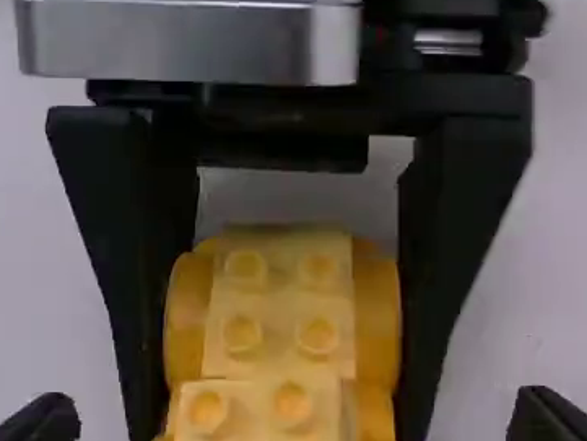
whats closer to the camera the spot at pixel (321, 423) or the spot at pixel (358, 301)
Of the two, the spot at pixel (321, 423) and the spot at pixel (358, 301), the one nearest the camera is the spot at pixel (321, 423).
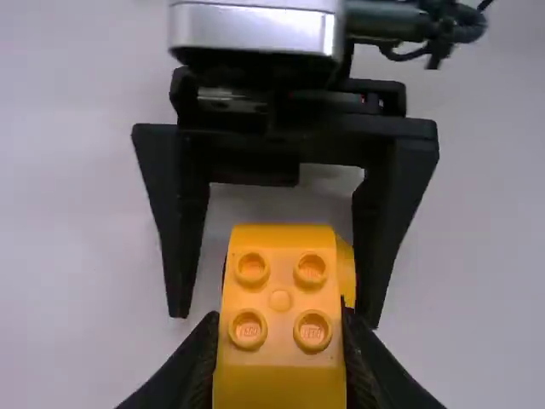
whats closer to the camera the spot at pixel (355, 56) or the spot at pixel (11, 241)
Of the two, the spot at pixel (355, 56) and the spot at pixel (11, 241), the one nearest the camera is the spot at pixel (11, 241).
